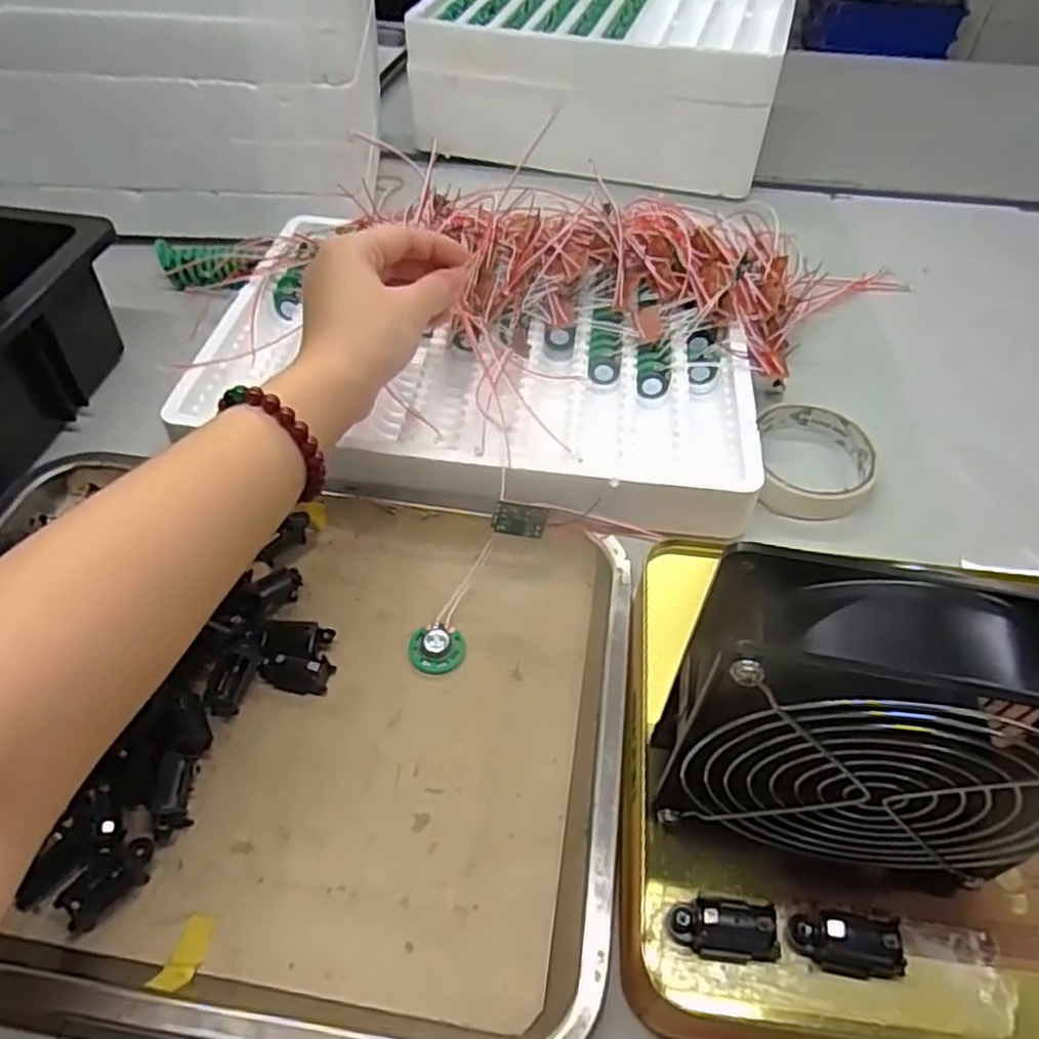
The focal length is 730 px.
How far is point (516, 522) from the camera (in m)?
0.37
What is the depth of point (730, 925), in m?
0.24
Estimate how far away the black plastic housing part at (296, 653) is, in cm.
36.2
